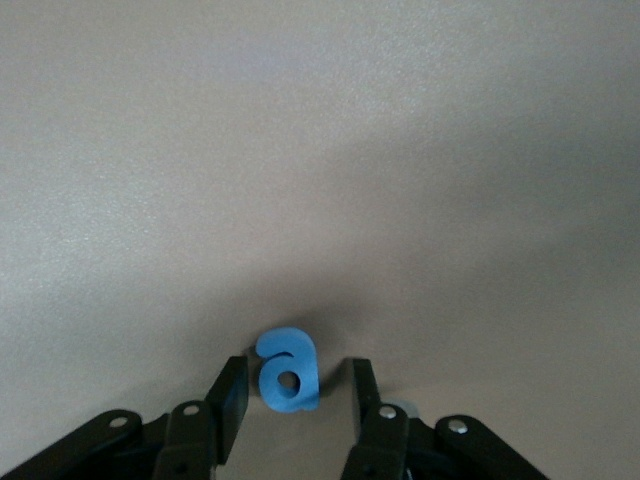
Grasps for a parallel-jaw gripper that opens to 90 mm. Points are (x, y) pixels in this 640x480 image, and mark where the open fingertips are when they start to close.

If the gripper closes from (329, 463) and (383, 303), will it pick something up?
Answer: No

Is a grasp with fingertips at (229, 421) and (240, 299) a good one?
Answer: No

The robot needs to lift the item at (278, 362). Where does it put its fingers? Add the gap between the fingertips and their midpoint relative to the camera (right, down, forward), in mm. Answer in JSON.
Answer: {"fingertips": [[233, 372], [343, 364]], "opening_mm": 45, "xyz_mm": [-14, 51, 159]}

